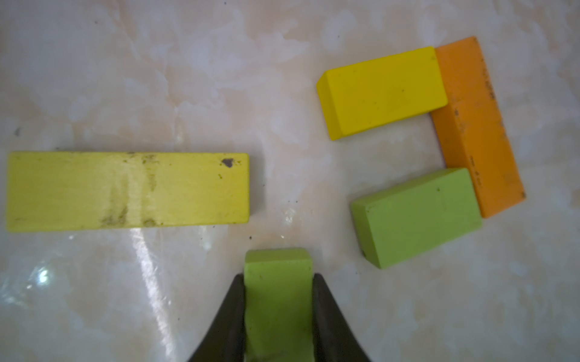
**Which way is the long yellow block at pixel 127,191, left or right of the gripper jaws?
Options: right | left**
left

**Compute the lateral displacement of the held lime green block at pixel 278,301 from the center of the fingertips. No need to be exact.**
left by 3mm

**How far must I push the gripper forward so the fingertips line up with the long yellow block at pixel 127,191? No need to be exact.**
6mm

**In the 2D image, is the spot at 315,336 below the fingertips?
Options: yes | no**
yes

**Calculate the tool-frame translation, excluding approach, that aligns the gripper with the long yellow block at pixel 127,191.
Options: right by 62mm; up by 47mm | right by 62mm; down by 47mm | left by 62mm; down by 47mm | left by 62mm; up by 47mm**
left by 62mm; up by 47mm

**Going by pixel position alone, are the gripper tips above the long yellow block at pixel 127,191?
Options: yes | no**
no

